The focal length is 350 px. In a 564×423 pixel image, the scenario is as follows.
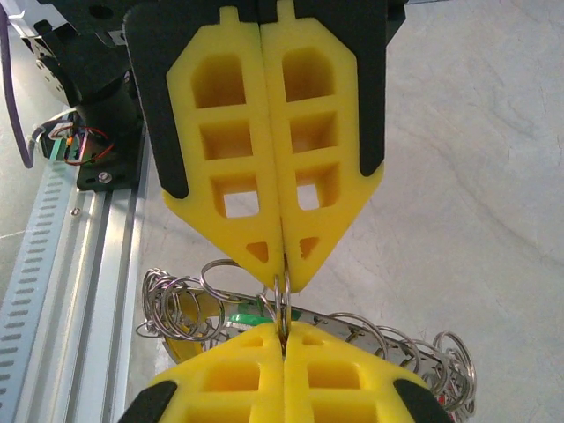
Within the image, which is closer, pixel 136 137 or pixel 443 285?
pixel 443 285

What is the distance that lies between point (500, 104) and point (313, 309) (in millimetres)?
370

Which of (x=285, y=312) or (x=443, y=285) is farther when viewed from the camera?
(x=443, y=285)

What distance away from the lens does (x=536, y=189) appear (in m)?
0.38

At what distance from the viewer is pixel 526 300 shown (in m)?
0.31

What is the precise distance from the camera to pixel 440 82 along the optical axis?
1.554 feet

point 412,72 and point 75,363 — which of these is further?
point 412,72

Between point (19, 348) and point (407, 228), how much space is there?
0.38 m

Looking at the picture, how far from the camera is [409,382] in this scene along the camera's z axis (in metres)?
0.06

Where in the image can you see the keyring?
[371, 328]

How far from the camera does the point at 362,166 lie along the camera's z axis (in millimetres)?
77

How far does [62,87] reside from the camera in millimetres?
334

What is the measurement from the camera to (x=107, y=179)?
1.276ft

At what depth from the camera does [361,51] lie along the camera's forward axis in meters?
0.07

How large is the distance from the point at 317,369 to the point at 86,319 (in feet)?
1.03

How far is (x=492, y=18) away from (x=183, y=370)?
69.7 cm

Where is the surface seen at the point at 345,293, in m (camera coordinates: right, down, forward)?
(0.062, 0.075, 0.321)

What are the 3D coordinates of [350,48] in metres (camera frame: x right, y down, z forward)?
(0.015, -0.034, 0.072)
